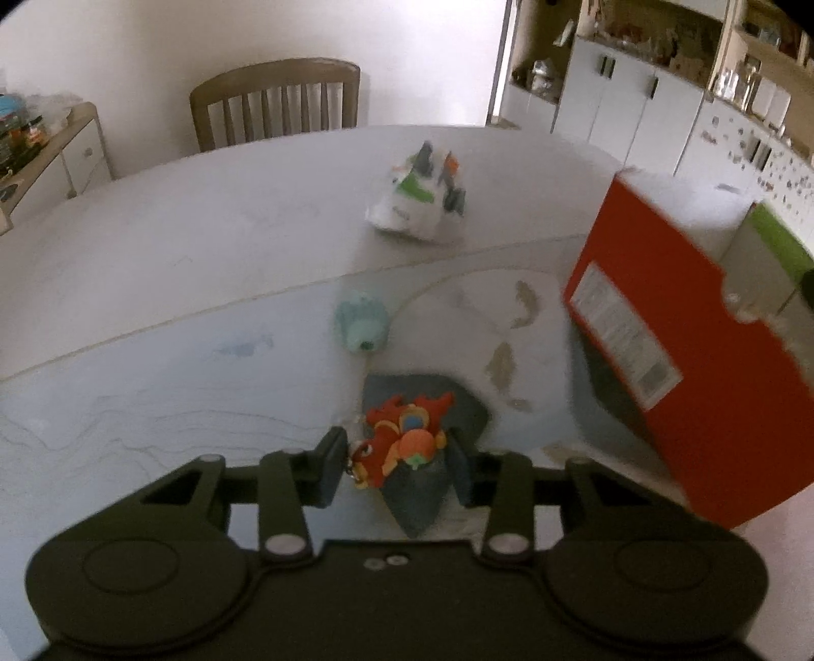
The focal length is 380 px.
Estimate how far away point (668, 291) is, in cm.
16.5
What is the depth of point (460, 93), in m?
1.034
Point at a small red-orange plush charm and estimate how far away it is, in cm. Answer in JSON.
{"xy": [402, 443], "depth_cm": 13.5}
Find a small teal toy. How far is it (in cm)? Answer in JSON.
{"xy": [361, 326], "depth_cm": 20.3}
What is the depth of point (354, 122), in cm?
87.2
